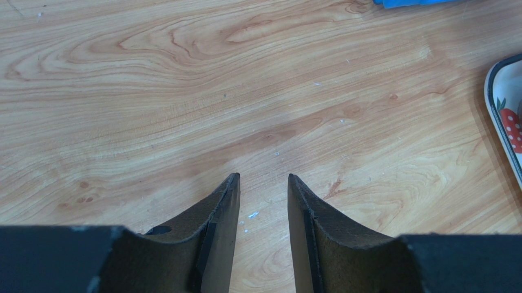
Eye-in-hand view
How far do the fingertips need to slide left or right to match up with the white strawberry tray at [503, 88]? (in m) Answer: right 0.259
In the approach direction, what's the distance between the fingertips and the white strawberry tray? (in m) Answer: 0.155
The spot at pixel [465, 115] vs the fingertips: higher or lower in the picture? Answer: higher
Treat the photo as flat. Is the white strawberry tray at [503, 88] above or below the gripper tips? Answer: above
